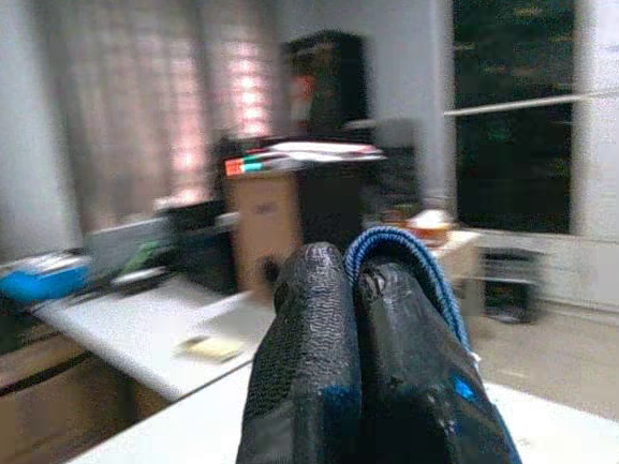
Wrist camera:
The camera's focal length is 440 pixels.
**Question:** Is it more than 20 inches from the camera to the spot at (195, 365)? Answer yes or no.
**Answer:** Yes

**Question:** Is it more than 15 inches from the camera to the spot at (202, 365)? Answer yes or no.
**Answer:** Yes

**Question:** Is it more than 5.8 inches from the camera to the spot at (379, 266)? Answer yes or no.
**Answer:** No

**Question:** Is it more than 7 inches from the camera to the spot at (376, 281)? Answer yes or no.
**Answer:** No

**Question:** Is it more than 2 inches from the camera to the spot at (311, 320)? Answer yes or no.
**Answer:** Yes

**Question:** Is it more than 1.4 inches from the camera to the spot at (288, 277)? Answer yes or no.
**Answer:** Yes

